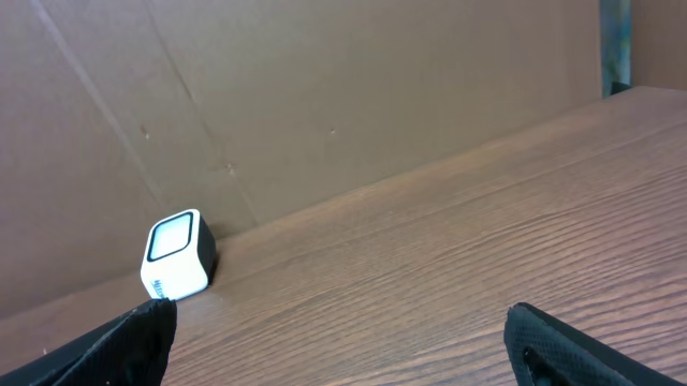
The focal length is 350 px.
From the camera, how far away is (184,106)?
0.58 metres

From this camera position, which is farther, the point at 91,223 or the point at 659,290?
the point at 91,223

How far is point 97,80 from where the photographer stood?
1.806ft

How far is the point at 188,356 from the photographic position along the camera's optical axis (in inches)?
15.70

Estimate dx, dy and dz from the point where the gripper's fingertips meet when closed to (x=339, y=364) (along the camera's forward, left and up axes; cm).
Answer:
(22.3, 0.0, -12.3)

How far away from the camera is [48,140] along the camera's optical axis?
57.8 centimetres

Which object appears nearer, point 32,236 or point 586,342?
point 586,342

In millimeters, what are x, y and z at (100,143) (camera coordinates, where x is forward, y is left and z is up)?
(587, 408, 83)

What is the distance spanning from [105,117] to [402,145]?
1.661ft

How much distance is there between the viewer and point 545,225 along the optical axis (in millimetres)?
386

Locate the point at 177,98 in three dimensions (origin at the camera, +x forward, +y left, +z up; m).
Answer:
(0.571, 0.268, 0.154)

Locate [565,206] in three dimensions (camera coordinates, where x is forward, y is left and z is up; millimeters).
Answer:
(404, -263, -17)

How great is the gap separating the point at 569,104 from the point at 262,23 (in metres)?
0.56

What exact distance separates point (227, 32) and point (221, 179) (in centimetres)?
24.7

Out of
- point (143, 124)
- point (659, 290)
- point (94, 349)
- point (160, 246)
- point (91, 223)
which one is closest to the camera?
point (94, 349)

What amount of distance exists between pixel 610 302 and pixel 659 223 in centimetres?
12.1

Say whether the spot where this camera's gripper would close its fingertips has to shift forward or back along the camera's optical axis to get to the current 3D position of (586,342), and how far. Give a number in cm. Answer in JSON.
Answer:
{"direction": "back", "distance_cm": 2.6}

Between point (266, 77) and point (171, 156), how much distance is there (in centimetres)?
21.8

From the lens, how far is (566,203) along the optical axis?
0.41 meters

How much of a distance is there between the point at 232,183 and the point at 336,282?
30.9 centimetres

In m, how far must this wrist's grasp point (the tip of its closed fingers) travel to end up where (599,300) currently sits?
0.29

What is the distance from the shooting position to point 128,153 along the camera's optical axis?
23.56 inches

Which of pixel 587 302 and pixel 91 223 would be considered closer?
pixel 587 302

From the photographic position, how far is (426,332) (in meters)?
0.32

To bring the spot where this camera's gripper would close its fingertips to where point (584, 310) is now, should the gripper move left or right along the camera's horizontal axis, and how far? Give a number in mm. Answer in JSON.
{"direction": "right", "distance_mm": 199}

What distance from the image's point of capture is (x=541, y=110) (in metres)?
0.63

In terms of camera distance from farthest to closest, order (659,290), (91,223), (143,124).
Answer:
(91,223), (143,124), (659,290)
